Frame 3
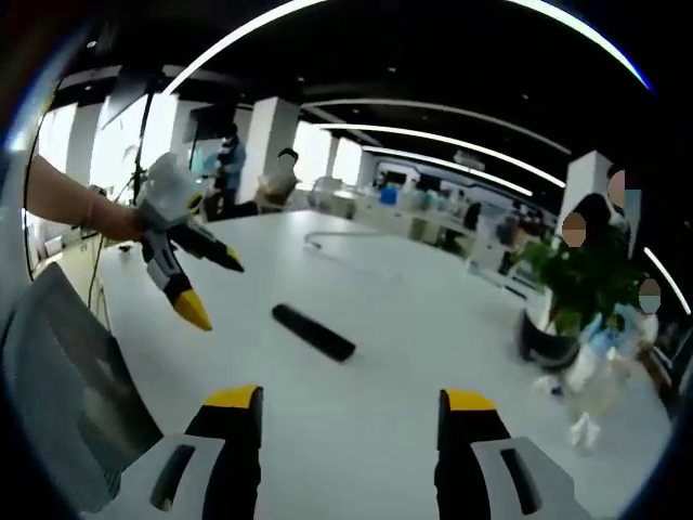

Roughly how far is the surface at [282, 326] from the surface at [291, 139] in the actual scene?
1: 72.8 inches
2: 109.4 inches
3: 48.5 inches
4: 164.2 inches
4: 164.2 inches
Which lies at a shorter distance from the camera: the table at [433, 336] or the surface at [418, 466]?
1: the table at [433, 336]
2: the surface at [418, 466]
2: the surface at [418, 466]
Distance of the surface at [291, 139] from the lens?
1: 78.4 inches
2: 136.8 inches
2: 136.8 inches
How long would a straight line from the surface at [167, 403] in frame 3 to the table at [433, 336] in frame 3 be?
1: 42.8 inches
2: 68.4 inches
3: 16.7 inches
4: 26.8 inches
3: 16.7 inches
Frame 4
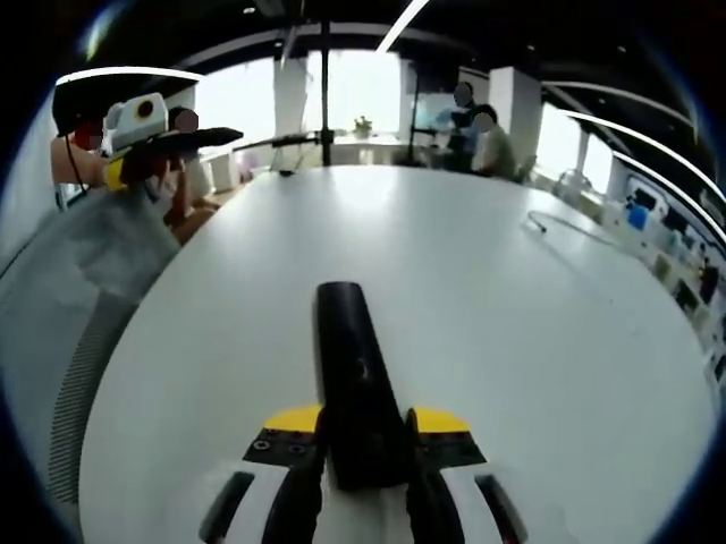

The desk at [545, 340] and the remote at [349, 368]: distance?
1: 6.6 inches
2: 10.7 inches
1: 6.6 inches
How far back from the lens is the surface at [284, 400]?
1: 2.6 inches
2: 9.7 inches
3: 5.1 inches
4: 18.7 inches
3: 5.1 inches
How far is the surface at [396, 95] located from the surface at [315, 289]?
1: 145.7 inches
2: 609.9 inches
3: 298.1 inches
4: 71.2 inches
1: 145.7 inches
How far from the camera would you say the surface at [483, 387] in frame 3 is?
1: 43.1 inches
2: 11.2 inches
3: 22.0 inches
2: 11.2 inches
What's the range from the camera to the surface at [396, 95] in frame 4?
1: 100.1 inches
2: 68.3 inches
1: 100.1 inches
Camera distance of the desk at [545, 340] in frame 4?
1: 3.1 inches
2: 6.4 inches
2: 6.4 inches
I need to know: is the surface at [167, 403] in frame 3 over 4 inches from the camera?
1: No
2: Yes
2: Yes
